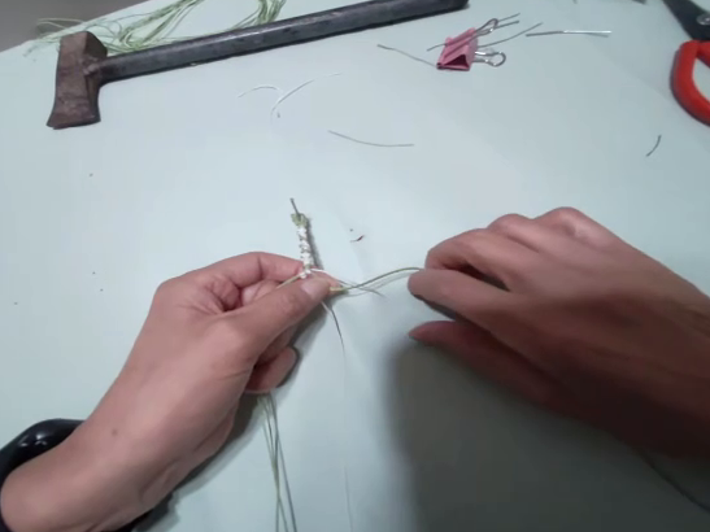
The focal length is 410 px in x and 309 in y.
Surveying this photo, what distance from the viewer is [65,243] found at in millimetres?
245

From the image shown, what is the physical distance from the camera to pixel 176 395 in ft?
0.452

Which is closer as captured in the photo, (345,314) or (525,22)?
(345,314)

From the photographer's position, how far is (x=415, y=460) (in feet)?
0.649

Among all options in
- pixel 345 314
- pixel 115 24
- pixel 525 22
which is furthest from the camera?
pixel 115 24

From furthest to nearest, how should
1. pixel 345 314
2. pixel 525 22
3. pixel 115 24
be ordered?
1. pixel 115 24
2. pixel 525 22
3. pixel 345 314

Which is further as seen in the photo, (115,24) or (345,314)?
(115,24)

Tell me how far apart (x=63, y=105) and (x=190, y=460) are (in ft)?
1.059

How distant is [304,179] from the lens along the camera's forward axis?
246 millimetres

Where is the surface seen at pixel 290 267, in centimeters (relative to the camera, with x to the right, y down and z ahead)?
(-3.2, 0.0, 20.2)

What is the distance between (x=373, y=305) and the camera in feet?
0.719

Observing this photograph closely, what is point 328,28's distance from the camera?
0.270 metres

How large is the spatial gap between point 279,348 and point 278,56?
0.895ft

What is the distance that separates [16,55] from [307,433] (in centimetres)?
46.9

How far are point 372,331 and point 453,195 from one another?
0.110 m

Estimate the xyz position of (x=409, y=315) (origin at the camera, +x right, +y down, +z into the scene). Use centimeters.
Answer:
(2.5, 3.1, 21.7)

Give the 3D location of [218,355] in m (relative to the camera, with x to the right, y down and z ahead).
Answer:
(-0.048, 0.041, 0.145)

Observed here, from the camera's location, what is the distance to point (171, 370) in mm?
140

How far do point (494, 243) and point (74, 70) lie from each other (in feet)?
1.122

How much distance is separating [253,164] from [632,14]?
0.279 m

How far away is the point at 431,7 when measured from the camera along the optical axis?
0.883ft

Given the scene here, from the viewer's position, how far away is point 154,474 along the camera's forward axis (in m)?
0.144
